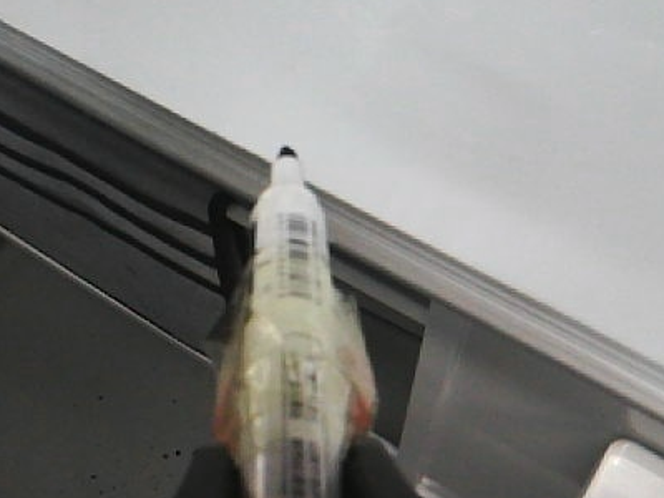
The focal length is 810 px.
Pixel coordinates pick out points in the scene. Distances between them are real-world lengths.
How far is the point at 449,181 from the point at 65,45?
0.191 metres

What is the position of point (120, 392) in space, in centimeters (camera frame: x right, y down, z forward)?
(-31.1, 21.1, 117.3)

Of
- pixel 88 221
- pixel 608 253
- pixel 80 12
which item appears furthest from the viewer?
pixel 88 221

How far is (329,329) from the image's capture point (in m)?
0.126

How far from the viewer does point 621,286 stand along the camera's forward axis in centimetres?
29.4

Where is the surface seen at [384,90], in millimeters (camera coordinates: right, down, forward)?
(20, -60, 311)

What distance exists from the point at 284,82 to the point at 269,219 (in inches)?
7.67

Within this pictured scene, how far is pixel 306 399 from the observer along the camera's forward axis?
0.111 meters

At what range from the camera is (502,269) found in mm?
313

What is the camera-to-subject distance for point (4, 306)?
1236mm

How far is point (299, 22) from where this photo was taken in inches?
12.55

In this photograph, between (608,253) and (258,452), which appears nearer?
(258,452)

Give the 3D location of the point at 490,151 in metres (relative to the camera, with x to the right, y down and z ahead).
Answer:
(0.057, -0.035, 0.300)

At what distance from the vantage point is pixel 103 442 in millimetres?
1137

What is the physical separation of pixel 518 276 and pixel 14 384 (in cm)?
104.0

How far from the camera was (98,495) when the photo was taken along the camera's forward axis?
1.099 metres

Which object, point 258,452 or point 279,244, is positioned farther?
point 279,244

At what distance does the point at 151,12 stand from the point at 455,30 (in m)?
0.134

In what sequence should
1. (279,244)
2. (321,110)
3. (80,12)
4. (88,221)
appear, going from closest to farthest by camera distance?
(279,244) → (321,110) → (80,12) → (88,221)

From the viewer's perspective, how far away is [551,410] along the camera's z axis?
0.443m

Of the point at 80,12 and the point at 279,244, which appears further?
the point at 80,12

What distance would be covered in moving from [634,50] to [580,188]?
0.158 feet

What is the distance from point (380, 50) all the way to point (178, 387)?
946 mm
